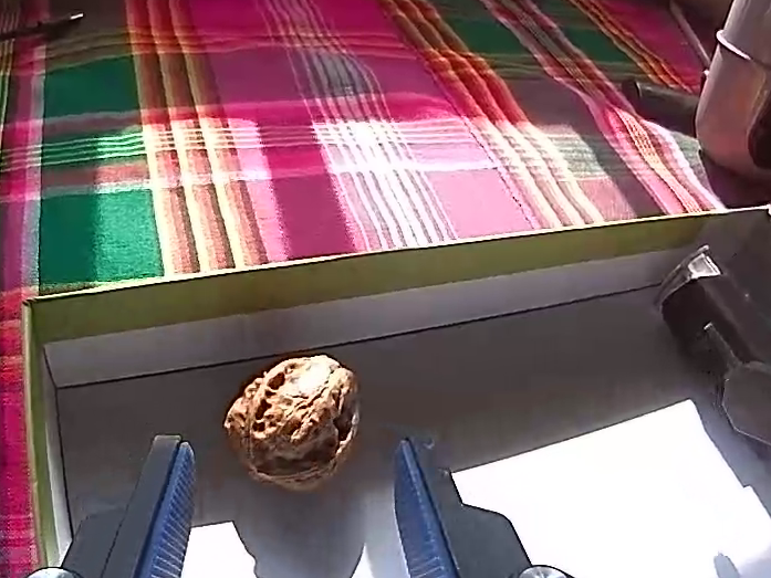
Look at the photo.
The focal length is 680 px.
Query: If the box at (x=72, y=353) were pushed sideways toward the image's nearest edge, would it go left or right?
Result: Left
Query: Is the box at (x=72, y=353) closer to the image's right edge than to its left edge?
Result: No
